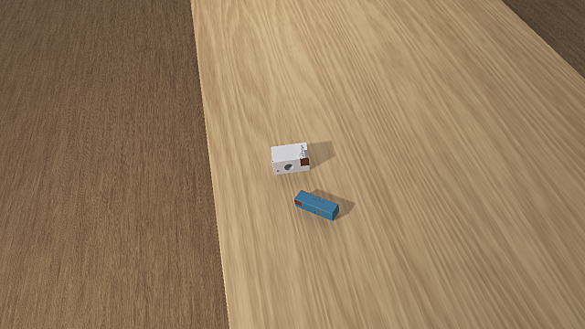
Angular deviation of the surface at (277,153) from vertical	90°
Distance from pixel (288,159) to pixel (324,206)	12.2 centimetres
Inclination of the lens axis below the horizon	46°
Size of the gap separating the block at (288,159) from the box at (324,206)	6.3 centimetres
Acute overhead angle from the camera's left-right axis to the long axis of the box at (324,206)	31°
